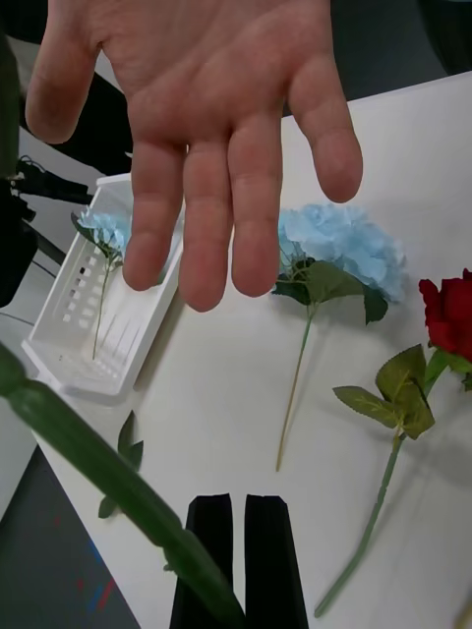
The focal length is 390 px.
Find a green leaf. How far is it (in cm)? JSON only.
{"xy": [361, 400], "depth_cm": 31.6}
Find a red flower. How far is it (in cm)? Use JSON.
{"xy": [447, 315], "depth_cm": 27.4}
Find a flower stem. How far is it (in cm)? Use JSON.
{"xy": [397, 442], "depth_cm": 30.9}
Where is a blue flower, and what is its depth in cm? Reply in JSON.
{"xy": [348, 239], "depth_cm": 35.0}
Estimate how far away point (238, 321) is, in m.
0.521
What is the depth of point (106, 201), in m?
0.733
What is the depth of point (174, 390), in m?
0.564
